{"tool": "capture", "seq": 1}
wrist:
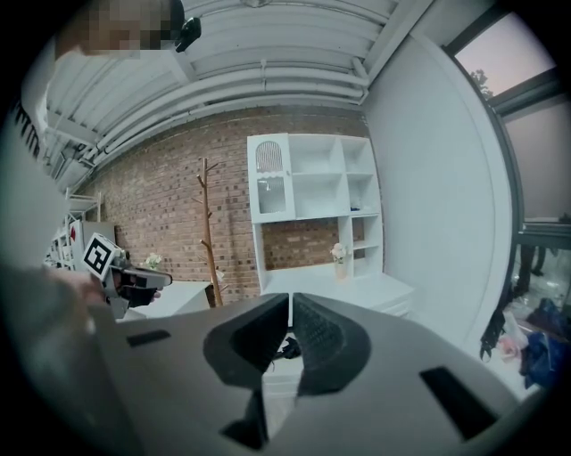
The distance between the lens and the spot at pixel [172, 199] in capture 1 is one hundred thirteen centimetres.
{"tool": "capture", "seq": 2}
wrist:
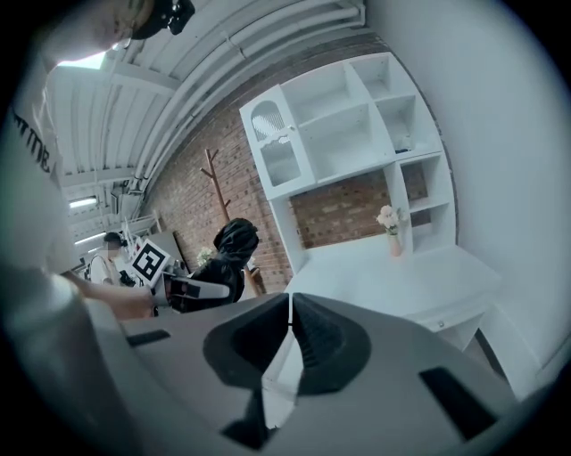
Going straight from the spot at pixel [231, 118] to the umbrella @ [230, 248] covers one hundred forty-four centimetres.
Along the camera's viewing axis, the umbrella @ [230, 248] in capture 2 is twenty-five centimetres out.
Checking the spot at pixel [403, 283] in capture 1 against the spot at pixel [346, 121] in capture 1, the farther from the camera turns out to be the spot at pixel [346, 121] in capture 1.
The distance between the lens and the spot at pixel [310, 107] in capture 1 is one hundred twenty centimetres.
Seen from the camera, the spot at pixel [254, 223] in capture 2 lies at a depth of one hundred twenty-four centimetres.
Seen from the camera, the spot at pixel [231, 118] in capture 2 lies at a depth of one hundred four centimetres.
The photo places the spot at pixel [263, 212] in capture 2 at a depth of one hundred seventeen centimetres.
